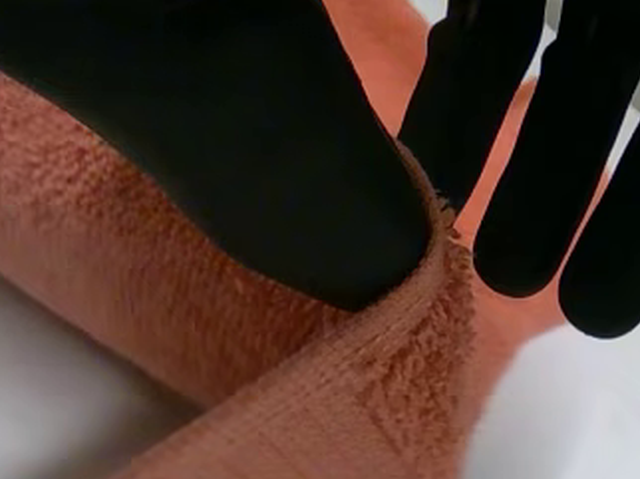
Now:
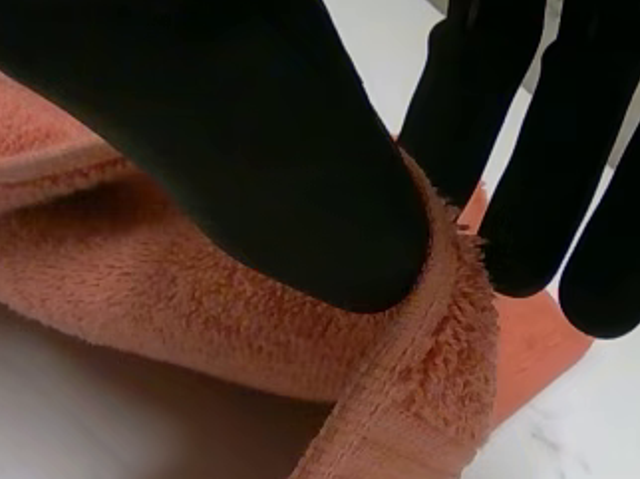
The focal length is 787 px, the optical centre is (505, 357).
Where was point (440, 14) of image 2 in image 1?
hidden
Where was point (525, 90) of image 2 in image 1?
hidden
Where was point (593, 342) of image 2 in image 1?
out of view
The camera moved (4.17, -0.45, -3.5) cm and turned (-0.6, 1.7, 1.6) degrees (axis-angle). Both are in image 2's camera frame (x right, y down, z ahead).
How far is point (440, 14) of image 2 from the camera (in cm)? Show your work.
In image 1: hidden, so can't triangulate
Depth by eye: about 69.3 cm
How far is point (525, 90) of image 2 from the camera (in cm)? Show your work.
In image 1: hidden, so can't triangulate
Depth by eye: about 69.7 cm
